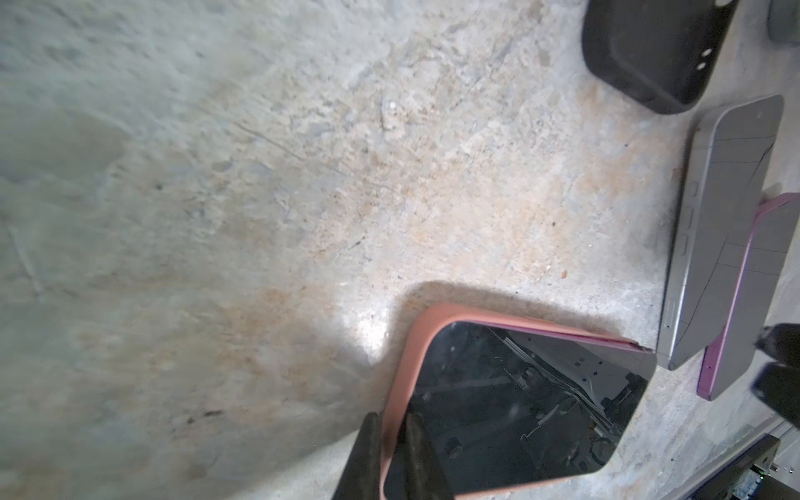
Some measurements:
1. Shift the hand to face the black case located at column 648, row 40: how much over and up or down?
10.6 centimetres to the right; 11.3 centimetres up.
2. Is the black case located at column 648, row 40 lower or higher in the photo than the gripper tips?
Higher.
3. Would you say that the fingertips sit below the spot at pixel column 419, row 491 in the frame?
No.
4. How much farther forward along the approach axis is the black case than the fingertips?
7.4 centimetres.
